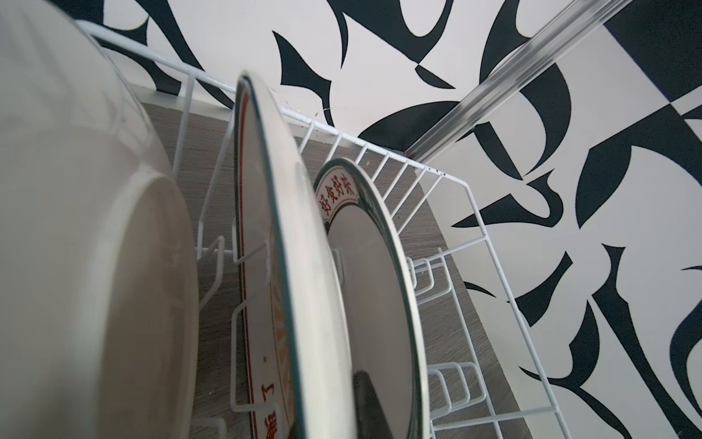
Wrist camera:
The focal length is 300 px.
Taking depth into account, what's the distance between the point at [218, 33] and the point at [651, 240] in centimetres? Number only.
53.5
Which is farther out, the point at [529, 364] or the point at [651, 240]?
point at [529, 364]
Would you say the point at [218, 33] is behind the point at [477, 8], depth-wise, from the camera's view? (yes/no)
no
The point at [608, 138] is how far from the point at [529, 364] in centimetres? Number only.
32.4
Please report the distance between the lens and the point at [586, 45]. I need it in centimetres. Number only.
41.3
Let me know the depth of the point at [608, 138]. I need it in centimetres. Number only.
39.8
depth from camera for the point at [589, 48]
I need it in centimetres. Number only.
41.1
